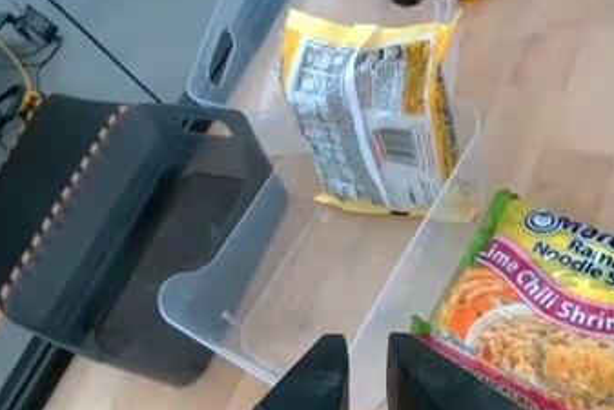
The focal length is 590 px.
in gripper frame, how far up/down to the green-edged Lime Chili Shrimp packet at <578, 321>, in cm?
down 7.5
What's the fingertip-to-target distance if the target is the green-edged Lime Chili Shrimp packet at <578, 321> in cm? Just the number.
22.7
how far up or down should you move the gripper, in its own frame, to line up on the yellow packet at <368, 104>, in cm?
up 2.6
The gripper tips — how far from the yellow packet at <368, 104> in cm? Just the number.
25.2
